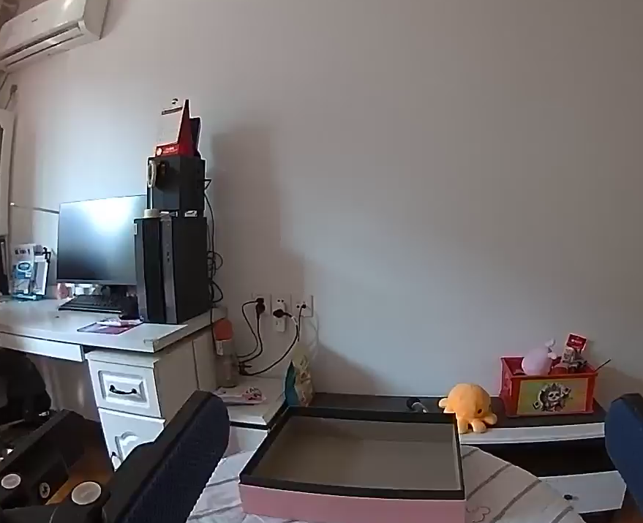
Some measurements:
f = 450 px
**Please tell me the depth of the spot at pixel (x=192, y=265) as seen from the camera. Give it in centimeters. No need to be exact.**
165

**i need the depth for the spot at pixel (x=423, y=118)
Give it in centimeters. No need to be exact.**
164

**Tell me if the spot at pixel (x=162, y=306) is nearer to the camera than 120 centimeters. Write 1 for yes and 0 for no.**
0

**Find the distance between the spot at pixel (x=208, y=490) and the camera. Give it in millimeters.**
569

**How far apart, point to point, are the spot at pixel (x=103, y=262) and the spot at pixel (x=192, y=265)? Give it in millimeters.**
488

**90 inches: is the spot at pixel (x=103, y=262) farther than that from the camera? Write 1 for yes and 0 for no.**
0

